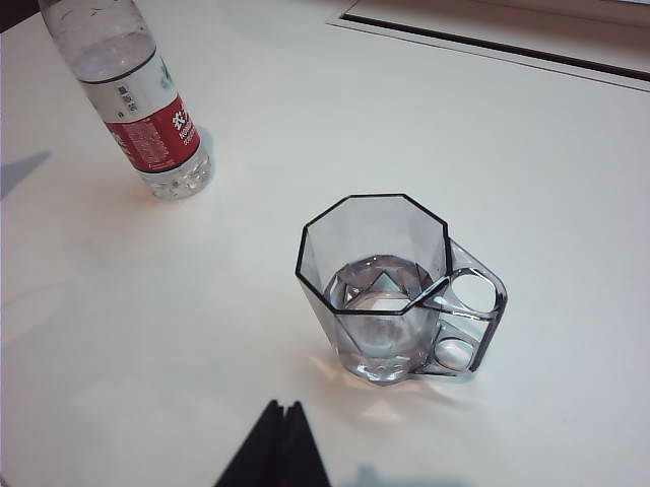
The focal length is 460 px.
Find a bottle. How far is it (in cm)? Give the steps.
Position in the image: (103, 38)
Edge pixels: (95, 108), (166, 69)
Size in the image = √((166 - 95)² + (108 - 69)²) = 81 px
Physical size ≈ 6.0 cm
Distance = focal length · physical size / size in the image = 460 · 6.0 / 81 = 34.1 cm
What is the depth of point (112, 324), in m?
0.353
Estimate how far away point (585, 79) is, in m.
0.452
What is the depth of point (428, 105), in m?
0.465
